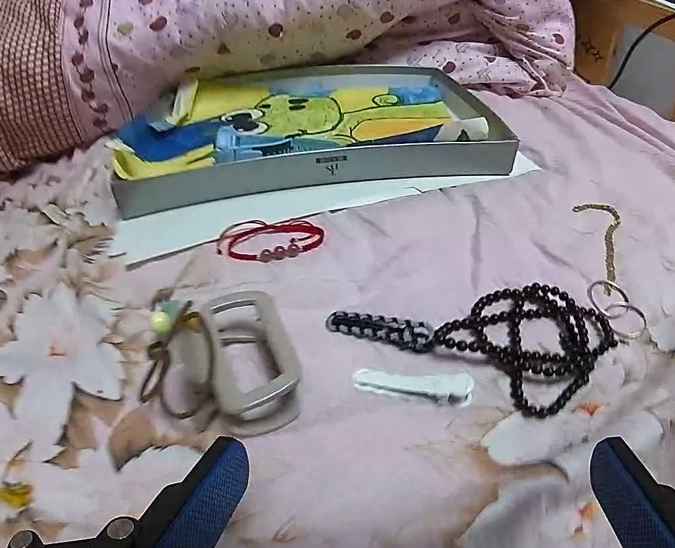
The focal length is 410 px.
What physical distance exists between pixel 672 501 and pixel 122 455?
0.656 feet

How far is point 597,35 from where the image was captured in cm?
50.5

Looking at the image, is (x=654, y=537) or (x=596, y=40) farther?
(x=596, y=40)

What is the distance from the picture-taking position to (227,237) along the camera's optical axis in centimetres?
27.5

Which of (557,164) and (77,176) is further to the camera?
(77,176)

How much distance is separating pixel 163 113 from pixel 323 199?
272 mm

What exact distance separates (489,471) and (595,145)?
0.387 m

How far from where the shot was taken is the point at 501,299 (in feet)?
0.718

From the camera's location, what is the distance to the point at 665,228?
0.859 ft

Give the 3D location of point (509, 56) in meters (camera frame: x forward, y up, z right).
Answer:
(0.514, 0.337, 0.238)

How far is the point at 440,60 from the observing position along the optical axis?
50.1cm

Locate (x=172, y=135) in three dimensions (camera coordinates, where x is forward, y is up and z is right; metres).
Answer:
(0.416, 0.156, -0.189)

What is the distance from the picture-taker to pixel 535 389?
0.173 meters

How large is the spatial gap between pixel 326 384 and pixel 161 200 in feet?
0.705

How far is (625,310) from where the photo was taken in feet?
0.675

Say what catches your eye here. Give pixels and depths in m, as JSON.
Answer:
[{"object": "bed", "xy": [361, 541], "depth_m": 0.126}]

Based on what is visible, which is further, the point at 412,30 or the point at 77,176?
the point at 412,30

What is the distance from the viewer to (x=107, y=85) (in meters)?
0.383
